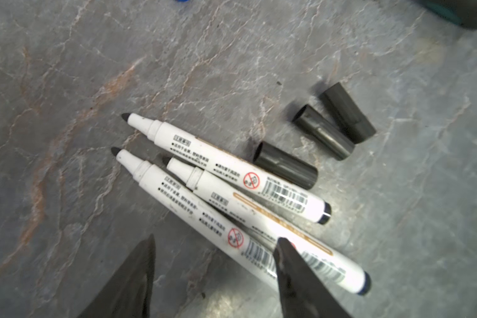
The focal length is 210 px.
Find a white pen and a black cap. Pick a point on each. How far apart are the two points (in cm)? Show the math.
White pen: at (234, 169), depth ~ 11.4 cm
Black cap: at (272, 159), depth ~ 11.7 cm
Difference across the image ~ 2.2 cm
Depth difference = 11.7 - 11.4 = 0.3 cm
Distance = sqrt(difference across the image**2 + depth difference**2) = sqrt(2.2**2 + 0.3**2) = 2.2 cm
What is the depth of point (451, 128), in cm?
13.3
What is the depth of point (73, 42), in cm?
13.5
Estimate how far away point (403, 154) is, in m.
0.131
